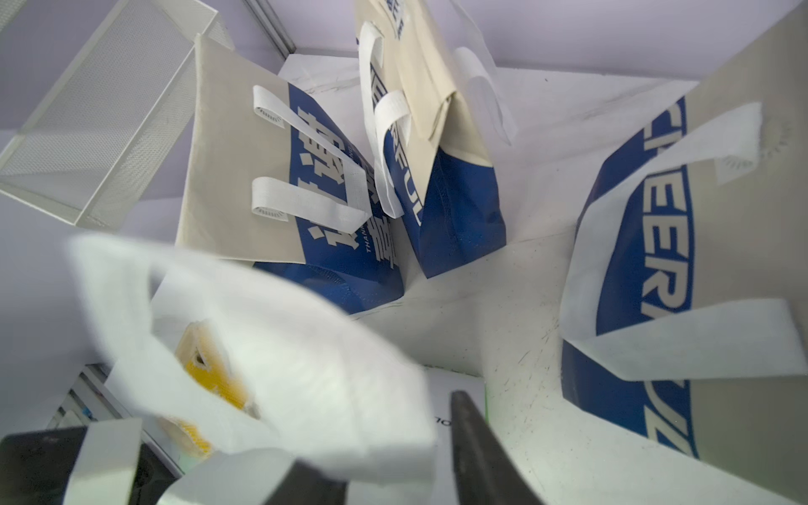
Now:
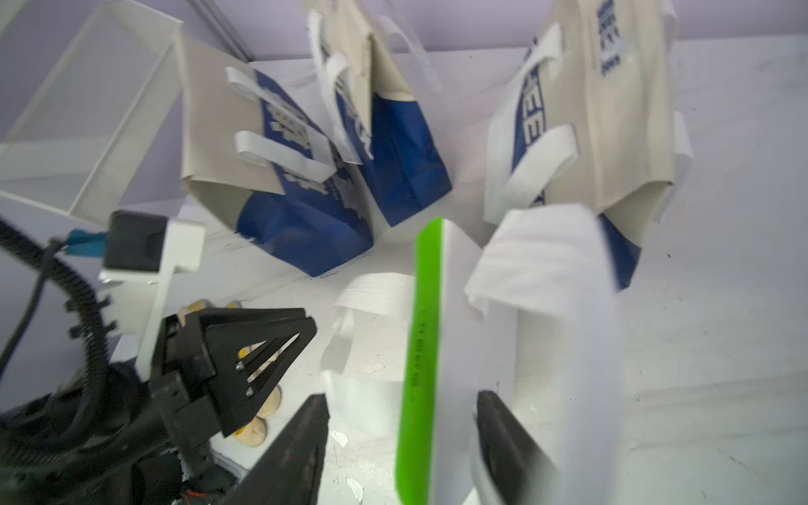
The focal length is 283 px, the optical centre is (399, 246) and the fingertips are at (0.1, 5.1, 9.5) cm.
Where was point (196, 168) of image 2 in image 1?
[191, 238]
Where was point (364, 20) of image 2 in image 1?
[444, 67]
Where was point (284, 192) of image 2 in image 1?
[304, 259]
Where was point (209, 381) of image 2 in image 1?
out of view
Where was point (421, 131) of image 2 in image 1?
[488, 196]
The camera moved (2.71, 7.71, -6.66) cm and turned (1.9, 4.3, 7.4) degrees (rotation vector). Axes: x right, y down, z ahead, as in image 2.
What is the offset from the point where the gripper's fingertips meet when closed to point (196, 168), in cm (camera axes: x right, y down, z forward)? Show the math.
Same point in image 1: (191, 238)
Lens distortion: small
Without the rotation = (191, 238) rotated by (-1.9, -4.3, -7.4) degrees = (157, 277)
Parallax in y = 277 - 168 = 109 px
Pixels from centre = 277 - 246 = 31 px
Depth = (focal length × move down - pixels from centre × move ahead) / parallax = (283 × 7.71 - 31 × (-6.66)) / 109 = (2181.93 - (-206.46)) / 109 = 2388.39 / 109 = 21.9 cm
Right of the camera ≈ -15.7 cm
Down from the camera ≈ -5.6 cm
From the fingertips = (right, down, depth) - fingertips = (-15.7, -5.6, 21.9) - (0.1, 5.1, 9.5) = (-15.8, -10.7, 12.4) cm
Would the fingertips close on that exact spot? no
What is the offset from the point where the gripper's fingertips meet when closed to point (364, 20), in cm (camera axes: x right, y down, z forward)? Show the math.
Same point in image 1: (444, 67)
Lens distortion: small, but non-square pixels can throw off triangulation
Depth by eye ≈ 20.6 cm
Right of the camera ≈ -2.5 cm
Down from the camera ≈ -15.4 cm
From the fingertips = (right, down, depth) - fingertips = (-2.5, -15.4, 20.6) - (0.1, 5.1, 9.5) = (-2.6, -20.5, 11.1) cm
Would the fingertips close on that exact spot? no
